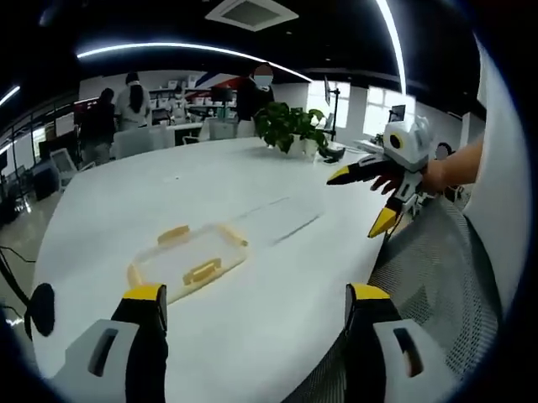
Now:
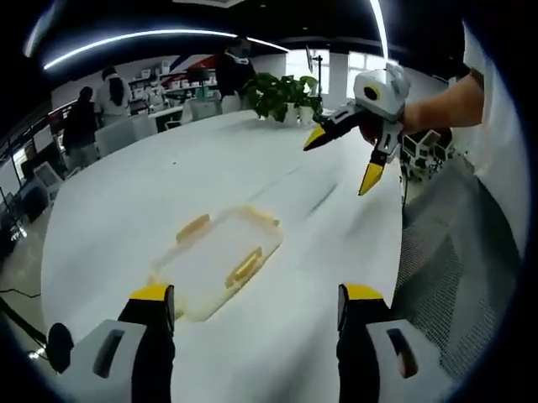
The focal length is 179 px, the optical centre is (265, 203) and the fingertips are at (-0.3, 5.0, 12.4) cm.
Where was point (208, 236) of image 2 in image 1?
[187, 244]
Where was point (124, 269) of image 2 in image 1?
[112, 256]
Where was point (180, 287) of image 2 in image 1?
[152, 278]
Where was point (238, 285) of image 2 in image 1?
[196, 286]
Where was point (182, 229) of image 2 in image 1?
[164, 234]
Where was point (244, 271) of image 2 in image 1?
[200, 274]
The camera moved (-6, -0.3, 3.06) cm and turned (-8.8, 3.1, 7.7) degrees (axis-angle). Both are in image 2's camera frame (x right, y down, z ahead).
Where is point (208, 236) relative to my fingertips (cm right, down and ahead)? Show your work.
Match in image 1: (187, 244)
Lens distortion: too large to triangulate
Depth by eye ≈ 25.5 cm
Right of the camera ≈ -8.6 cm
Down from the camera ≈ 4.9 cm
From the fingertips = (right, down, depth) - fingertips = (-8.6, 4.9, 25.5) - (-0.3, 5.0, 12.4) = (-8.3, -0.1, 13.1) cm
Between the fingers? no
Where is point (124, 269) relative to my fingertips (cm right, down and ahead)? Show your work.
Match in image 1: (112, 256)
Lens distortion: too large to triangulate
Depth by eye ≈ 19.4 cm
Right of the camera ≈ -21.4 cm
Down from the camera ≈ 10.0 cm
From the fingertips = (right, down, depth) - fingertips = (-21.4, 10.0, 19.4) - (-0.3, 5.0, 12.4) = (-21.1, 5.0, 7.0) cm
Between the fingers? no
